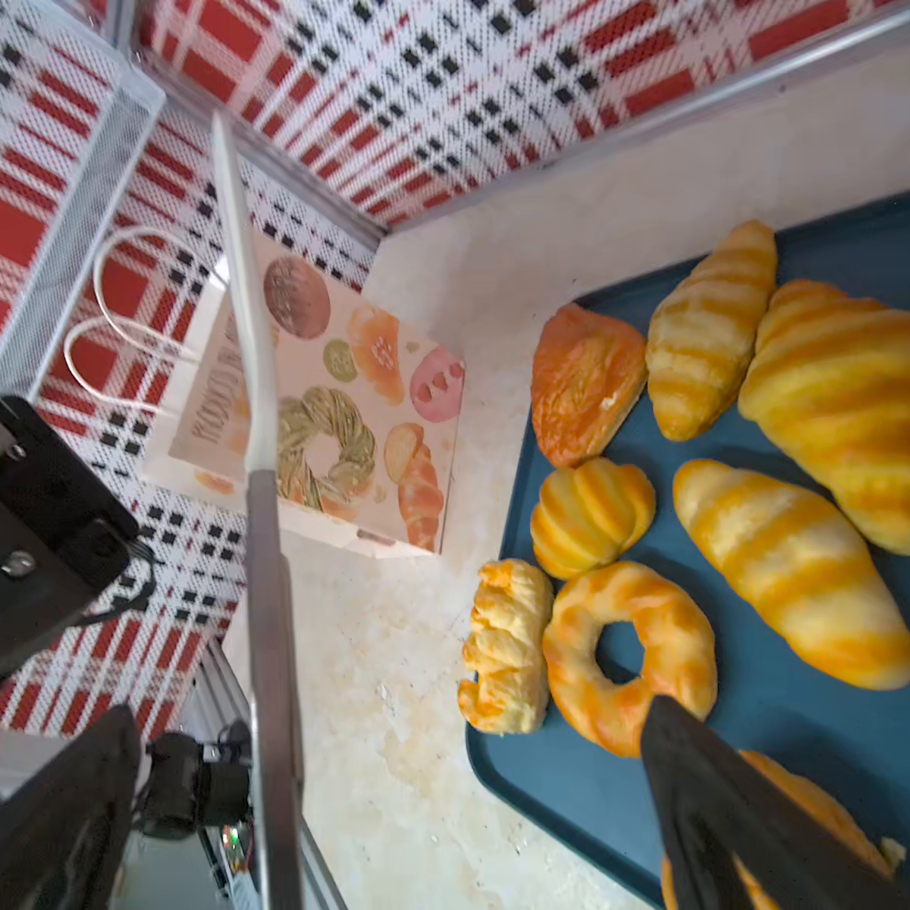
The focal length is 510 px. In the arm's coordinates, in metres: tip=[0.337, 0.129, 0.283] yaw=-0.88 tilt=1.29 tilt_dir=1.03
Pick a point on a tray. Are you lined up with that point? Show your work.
Tray: at (908, 753)
Where the gripper would land if lowered vertically: (819, 807)
Gap right in the image ~ 0.041 m
Gap up in the image ~ 0.015 m
Image right, in the arm's axes = (cos(yaw), sin(yaw)) = (cos(-0.88), sin(-0.88)) = (0.637, -0.771)
Image up, in the arm's axes = (-sin(yaw), cos(yaw)) = (0.771, 0.637)
Move = gap right * image right + gap up * image up = 0.041 * (0.637, -0.771) + 0.015 * (0.771, 0.637) = (0.038, -0.022) m
New position = tip + move = (0.337, 0.129) + (0.038, -0.022) = (0.375, 0.107) m
Length of the move = sqrt(0.038**2 + (-0.022)**2) = 0.044 m
Lined up (within 0.02 m)? 0.044 >= 0.02, so no
